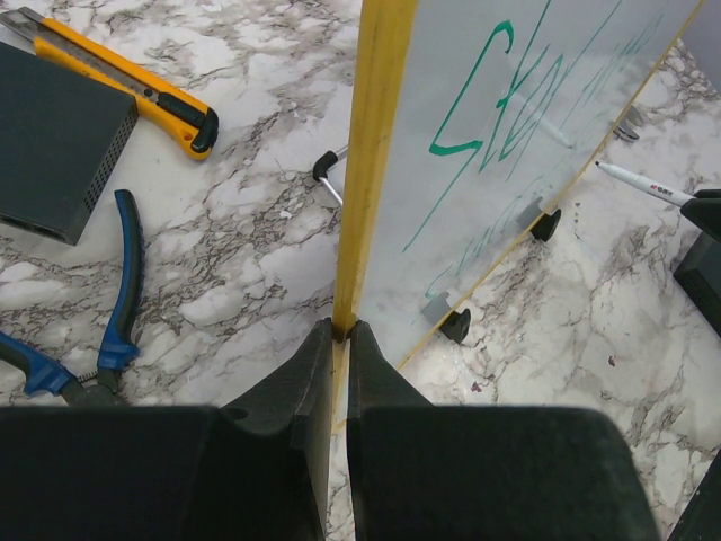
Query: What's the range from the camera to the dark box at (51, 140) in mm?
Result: Approx. 255 mm
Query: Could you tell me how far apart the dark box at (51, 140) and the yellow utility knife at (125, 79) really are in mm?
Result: Approx. 67 mm
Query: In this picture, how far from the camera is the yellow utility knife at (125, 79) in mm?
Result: Approx. 291 mm
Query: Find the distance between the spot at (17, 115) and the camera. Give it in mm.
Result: Approx. 252 mm
